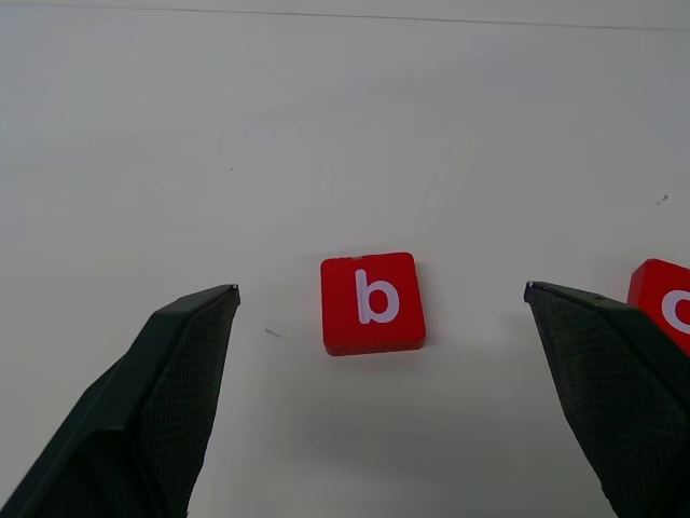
Between the spot at pixel x=651, y=251 and the spot at pixel x=651, y=440, the nearer to the camera turns out to be the spot at pixel x=651, y=440.
The camera is separated from the spot at pixel x=657, y=389 by 6.1 cm.
The distance from the camera to the spot at pixel x=168, y=384 comes out to 6.4 cm.
Of the spot at pixel x=370, y=362 and the spot at pixel x=623, y=362, the camera is farther from the spot at pixel x=370, y=362.
From where the picture was taken, the spot at pixel x=406, y=350 is about 13.9 cm away.
The real-world distance between the spot at pixel x=406, y=350 and the spot at pixel x=651, y=440 is approximately 8.0 cm.
